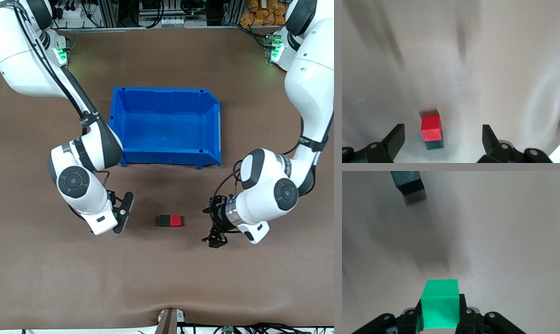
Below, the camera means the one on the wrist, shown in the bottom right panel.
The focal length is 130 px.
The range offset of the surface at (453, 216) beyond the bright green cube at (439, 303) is 9.3 cm.
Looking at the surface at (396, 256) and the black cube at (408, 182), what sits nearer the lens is the black cube at (408, 182).
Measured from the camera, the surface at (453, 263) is 22.2 cm away.
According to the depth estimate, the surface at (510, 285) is 22.8 cm from the camera.
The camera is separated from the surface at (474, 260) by 22.2 cm.
